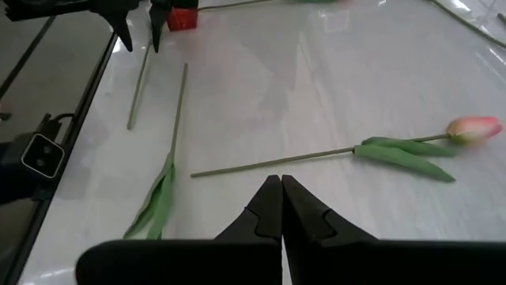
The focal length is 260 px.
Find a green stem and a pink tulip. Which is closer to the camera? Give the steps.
Green stem: at (267, 163), depth ≈ 29.4 cm
Pink tulip: at (470, 130), depth ≈ 25.5 cm
Comparison: 25.5 < 29.4
Closer: pink tulip
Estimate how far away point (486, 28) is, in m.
0.378
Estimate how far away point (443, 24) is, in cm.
39.6
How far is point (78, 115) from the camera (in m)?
0.380
